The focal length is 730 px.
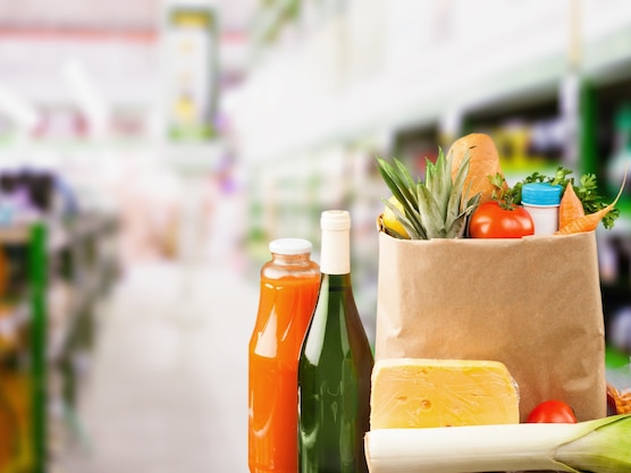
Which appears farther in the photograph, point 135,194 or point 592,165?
point 135,194

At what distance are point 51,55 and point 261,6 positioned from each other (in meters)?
6.03

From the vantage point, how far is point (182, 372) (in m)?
5.67

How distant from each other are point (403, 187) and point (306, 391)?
0.91 ft

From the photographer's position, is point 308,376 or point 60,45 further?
point 60,45

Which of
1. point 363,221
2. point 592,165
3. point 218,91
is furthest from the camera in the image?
point 218,91

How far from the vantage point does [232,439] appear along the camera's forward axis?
13.8 ft

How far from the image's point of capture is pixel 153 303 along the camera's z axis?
9.10m

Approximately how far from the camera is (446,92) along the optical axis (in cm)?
307

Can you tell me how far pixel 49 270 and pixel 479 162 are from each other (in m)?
2.91

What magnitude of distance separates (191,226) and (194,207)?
9.7 inches

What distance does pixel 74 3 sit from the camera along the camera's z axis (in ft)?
39.9

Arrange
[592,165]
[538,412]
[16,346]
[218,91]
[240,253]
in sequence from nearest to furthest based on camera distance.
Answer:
[538,412] < [592,165] < [16,346] < [218,91] < [240,253]

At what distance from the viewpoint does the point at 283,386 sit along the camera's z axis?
963mm

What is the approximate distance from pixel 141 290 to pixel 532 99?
8.32m

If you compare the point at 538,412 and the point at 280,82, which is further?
the point at 280,82

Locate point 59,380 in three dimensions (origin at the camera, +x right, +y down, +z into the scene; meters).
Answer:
(-1.34, 0.76, 3.83)

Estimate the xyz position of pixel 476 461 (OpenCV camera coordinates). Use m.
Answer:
(0.17, 0.24, 0.78)

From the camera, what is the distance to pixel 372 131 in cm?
414

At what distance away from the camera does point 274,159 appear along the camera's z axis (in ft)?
27.9

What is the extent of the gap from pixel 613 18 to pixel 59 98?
1391cm

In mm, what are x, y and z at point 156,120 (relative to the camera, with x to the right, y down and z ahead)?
(-3334, -2421, 15272)

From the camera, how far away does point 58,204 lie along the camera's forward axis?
439 centimetres
